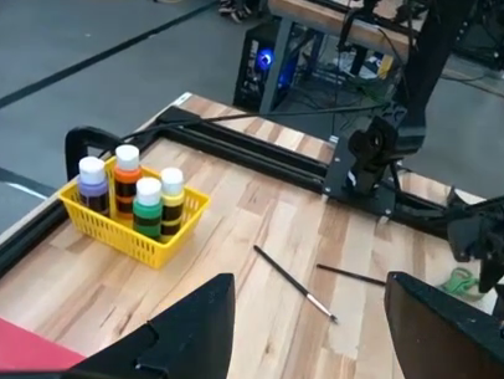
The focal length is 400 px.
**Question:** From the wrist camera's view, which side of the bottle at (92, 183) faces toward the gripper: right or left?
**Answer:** right

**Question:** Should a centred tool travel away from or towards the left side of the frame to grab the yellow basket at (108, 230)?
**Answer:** towards

